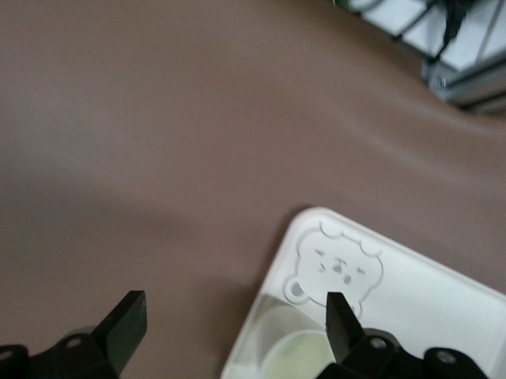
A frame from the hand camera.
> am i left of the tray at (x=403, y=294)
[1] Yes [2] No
1
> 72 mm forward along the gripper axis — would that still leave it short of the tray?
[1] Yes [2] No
1
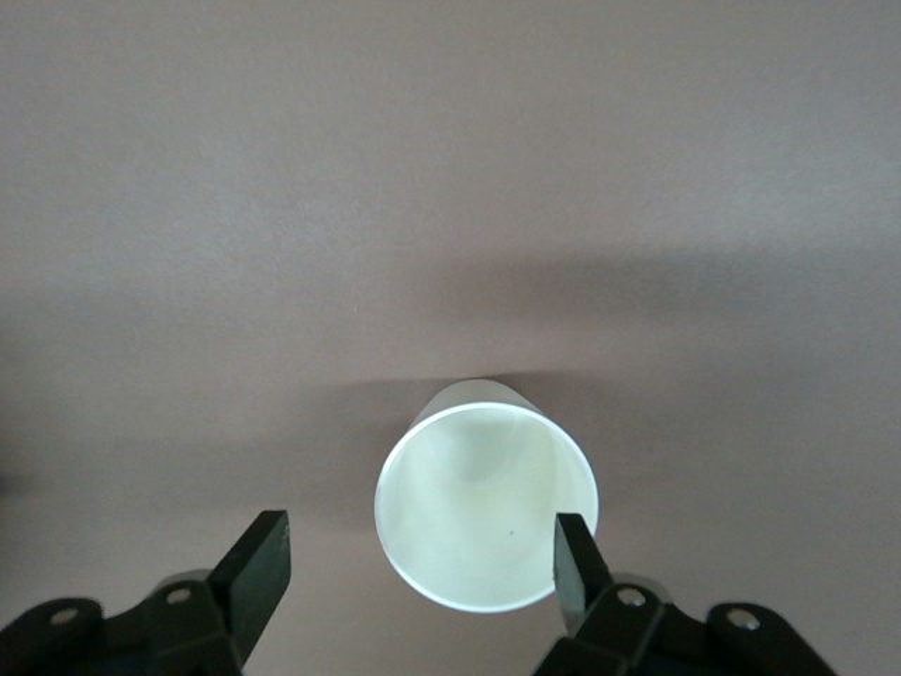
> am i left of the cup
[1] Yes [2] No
1
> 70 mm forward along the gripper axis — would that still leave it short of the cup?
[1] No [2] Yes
2
